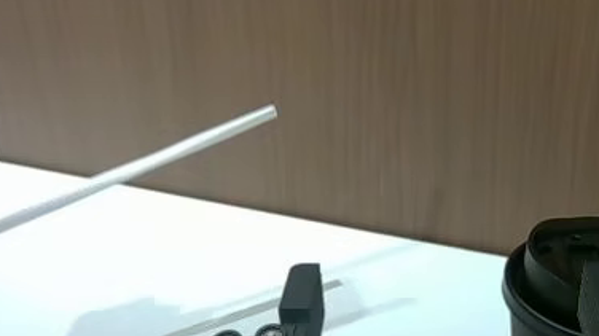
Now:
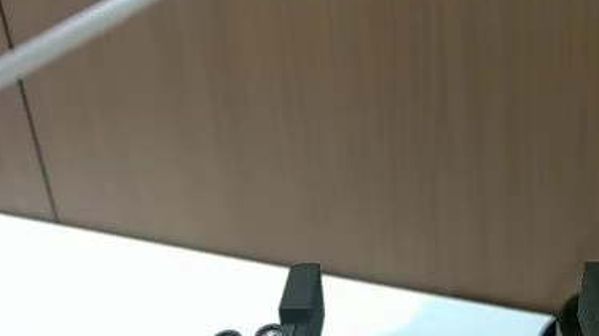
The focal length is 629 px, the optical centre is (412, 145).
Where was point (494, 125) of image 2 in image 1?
[463, 63]
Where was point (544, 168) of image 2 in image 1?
[510, 108]
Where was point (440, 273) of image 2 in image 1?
[401, 214]
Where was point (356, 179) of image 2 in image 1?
[318, 117]
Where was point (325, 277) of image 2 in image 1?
[283, 218]
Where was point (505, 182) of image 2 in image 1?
[471, 122]
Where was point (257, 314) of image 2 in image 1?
[212, 251]
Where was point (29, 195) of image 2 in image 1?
out of view
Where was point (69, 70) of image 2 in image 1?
out of view
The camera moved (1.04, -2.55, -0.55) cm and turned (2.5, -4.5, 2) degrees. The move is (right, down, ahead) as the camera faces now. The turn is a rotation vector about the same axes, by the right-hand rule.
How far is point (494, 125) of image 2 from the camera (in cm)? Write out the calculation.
In image 1: (463, 63)
Lens distortion: small
With the camera's turn undone = (463, 63) rotated by (-2.5, 4.5, -2) degrees = (510, 88)
Shift in y = 88 - 125 = -37 px
Pixels from centre = 88 - 145 = -57 px
Depth = (focal length * move down - pixels from centre * move ahead) / shift = (629 * (-2.55) - (-57) * (-0.55)) / (-37) = (-1603.95 - 31.35) / (-37) = -1635.3 / (-37) = 44.2 cm
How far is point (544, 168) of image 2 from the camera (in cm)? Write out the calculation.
In image 1: (510, 108)
Lens distortion: small
With the camera's turn undone = (510, 108) rotated by (-2.5, 4.5, -2) degrees = (560, 131)
Shift in y = 131 - 168 = -37 px
Pixels from centre = 131 - 145 = -14 px
Depth = (focal length * move down - pixels from centre * move ahead) / shift = (629 * (-2.55) - (-14) * (-0.55)) / (-37) = (-1603.95 - 7.7) / (-37) = -1611.65 / (-37) = 43.6 cm
